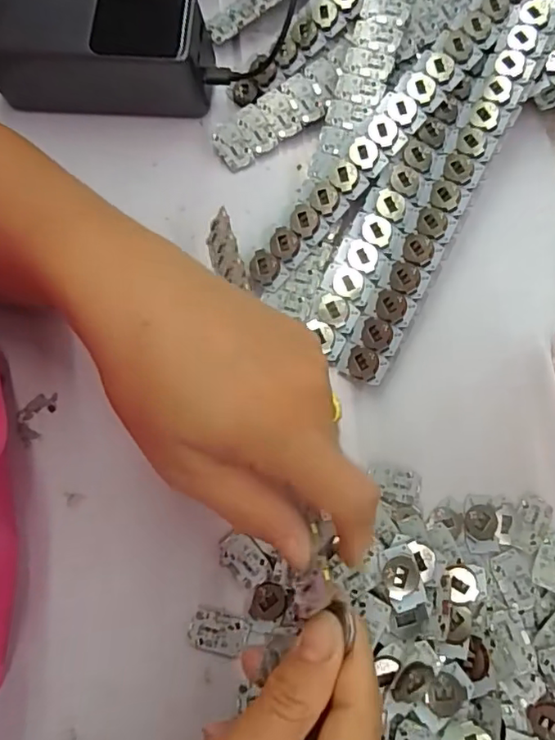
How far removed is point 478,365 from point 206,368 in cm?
17.6

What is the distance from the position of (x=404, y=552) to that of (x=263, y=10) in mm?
359

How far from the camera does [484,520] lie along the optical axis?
277mm

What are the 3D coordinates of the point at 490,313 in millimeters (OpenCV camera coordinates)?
(131, -34, 301)

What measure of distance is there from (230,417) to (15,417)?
192 millimetres

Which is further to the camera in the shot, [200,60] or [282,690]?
[200,60]

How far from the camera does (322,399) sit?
0.20 m

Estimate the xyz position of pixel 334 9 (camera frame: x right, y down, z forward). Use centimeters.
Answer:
(4.3, -23.4, 34.6)

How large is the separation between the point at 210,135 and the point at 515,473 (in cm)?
28.2

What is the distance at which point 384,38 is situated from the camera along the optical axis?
329 millimetres

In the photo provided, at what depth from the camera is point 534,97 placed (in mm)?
315

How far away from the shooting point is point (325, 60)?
34.4 centimetres

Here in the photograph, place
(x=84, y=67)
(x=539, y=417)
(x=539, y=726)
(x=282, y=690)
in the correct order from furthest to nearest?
(x=84, y=67) → (x=539, y=417) → (x=539, y=726) → (x=282, y=690)

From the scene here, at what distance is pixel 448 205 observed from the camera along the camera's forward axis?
295 millimetres

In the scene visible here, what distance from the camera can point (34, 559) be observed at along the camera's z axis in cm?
31.8

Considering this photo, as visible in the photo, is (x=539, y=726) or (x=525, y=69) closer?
(x=539, y=726)

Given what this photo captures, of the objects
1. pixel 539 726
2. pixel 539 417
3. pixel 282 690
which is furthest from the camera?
pixel 539 417

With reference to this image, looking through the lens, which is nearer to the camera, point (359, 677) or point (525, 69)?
point (359, 677)

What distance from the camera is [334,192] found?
31.7cm

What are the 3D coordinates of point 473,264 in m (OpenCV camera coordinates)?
(0.121, -0.063, 0.302)

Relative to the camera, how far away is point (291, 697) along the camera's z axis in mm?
190

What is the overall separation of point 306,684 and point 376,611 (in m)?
0.08

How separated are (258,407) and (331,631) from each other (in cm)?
8.9
